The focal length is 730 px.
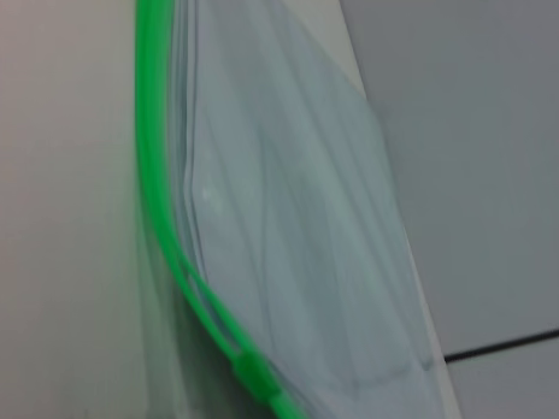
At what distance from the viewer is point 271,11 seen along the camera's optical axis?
0.36 meters

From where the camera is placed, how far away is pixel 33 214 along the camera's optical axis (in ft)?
0.55

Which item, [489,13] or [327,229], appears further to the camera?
[489,13]

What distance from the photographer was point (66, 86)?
0.19 metres

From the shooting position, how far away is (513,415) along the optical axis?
1.358 feet

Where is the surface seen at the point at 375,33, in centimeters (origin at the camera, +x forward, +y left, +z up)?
(47.8, -6.2, 11.5)

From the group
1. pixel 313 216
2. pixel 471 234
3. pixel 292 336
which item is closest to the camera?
pixel 292 336

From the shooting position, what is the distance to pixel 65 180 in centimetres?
18.0

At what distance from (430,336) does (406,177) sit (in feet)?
0.32

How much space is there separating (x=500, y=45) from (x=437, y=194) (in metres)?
0.10

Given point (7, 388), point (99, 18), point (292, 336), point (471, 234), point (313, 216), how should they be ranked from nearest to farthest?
point (7, 388)
point (99, 18)
point (292, 336)
point (313, 216)
point (471, 234)

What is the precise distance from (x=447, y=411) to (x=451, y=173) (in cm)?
13.8

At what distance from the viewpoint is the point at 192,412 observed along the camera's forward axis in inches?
7.66

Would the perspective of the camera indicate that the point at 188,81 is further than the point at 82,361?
Yes

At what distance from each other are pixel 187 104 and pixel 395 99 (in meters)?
0.25

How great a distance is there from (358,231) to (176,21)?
0.512ft

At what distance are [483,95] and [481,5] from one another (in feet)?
0.19

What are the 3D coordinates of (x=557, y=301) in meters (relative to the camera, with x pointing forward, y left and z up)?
(0.408, -0.152, -0.050)

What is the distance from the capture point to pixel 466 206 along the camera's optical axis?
1.435 feet

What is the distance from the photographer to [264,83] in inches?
12.34

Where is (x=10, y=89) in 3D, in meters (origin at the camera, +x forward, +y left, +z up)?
(0.174, 0.065, 0.029)

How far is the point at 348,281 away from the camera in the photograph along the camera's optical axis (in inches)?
13.05

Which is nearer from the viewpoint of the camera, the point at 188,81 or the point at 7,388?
the point at 7,388
